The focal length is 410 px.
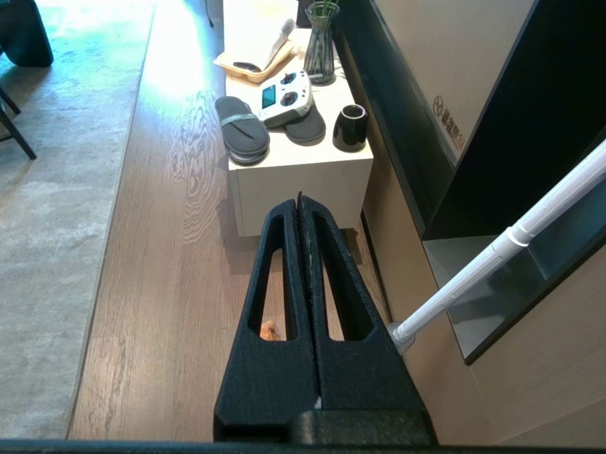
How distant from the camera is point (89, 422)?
101.1 centimetres

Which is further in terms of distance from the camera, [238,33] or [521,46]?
[238,33]

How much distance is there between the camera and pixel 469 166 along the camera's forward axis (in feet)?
2.638

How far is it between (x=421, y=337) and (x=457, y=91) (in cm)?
57.9

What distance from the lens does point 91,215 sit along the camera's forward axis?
1.426 meters

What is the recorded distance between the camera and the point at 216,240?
4.563ft

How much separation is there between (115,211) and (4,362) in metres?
0.609

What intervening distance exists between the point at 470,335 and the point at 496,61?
0.522 metres

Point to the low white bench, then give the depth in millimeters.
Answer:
(302,174), 1107 millimeters

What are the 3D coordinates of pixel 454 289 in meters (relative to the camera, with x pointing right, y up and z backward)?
(0.271, -0.112, -0.760)

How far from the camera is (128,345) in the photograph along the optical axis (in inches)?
45.02

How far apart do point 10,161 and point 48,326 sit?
854 mm

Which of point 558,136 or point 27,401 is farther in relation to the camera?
point 27,401

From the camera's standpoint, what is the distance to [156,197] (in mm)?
1502

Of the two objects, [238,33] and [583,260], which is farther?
[238,33]

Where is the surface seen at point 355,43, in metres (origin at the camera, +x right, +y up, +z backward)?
(0.165, 0.601, -1.332)

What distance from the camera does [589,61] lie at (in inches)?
26.51

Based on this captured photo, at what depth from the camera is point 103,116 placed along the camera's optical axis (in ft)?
5.853
